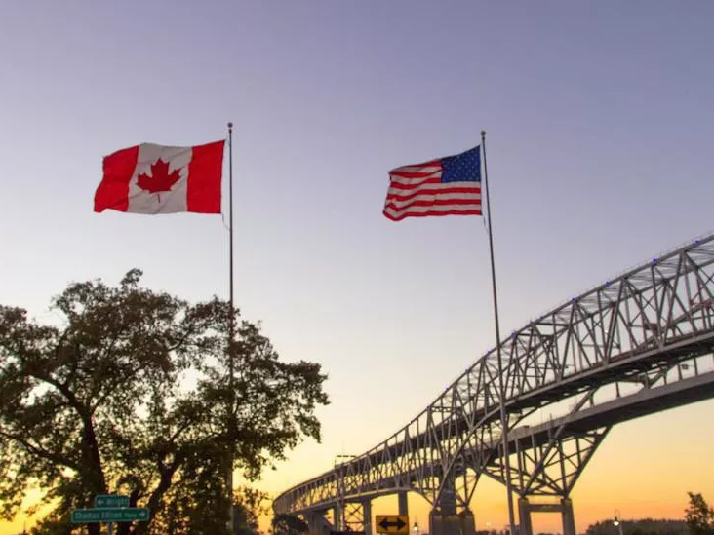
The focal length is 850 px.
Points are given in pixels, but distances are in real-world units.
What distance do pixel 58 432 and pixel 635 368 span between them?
52.2 metres

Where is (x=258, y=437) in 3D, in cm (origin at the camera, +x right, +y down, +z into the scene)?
(-380, 657, 3282)

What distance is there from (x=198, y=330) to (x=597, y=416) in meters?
55.6

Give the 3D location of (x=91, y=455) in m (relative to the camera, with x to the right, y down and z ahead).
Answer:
(-9.78, 6.93, 31.13)

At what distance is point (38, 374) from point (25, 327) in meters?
1.82

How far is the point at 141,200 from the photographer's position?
3298 cm

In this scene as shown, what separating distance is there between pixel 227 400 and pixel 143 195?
8621mm

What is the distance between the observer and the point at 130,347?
3176 centimetres

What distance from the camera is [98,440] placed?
31.9 metres

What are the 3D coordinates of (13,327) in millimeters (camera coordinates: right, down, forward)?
(-12720, 2237, 31217)

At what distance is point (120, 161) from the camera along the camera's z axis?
33301mm

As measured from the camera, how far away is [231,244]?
3459 centimetres

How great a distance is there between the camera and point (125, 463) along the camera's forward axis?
31.6 meters

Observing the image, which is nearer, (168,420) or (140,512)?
(140,512)

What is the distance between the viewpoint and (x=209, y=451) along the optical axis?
102 ft

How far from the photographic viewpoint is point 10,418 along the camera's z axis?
3046 centimetres

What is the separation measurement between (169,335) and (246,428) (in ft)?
15.4

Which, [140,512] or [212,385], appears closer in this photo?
[140,512]

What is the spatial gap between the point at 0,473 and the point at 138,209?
1096 centimetres

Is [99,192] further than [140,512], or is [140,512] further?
[99,192]

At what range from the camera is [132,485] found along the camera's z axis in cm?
3141
